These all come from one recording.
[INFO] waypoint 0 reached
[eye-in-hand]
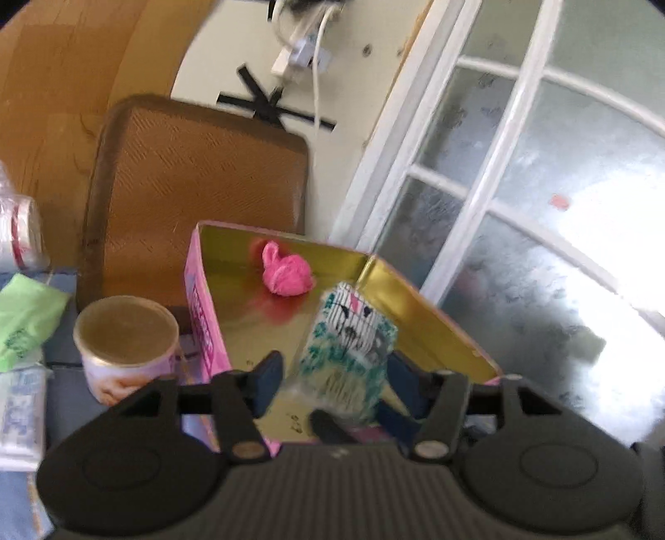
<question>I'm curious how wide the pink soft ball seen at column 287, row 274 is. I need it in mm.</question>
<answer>It measures about 77 millimeters.</answer>
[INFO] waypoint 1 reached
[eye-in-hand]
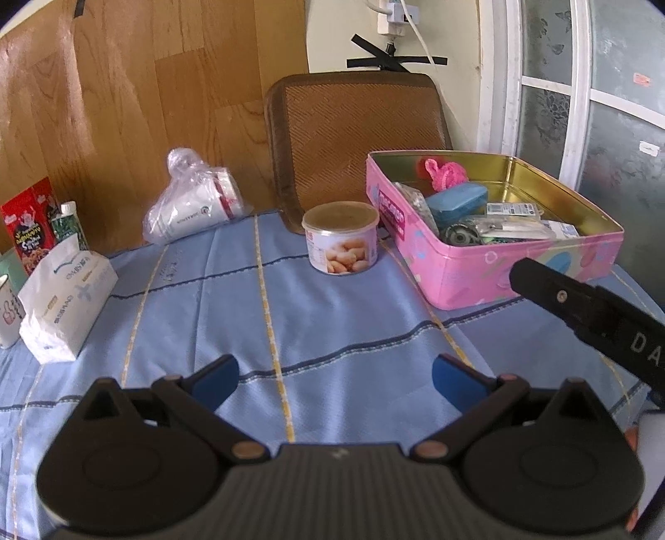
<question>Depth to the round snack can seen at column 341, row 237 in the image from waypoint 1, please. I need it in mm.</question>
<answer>Depth: 305 millimeters.</answer>
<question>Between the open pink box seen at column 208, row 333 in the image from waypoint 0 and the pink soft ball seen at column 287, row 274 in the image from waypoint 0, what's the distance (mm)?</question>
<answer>It comes to 185 millimeters.</answer>
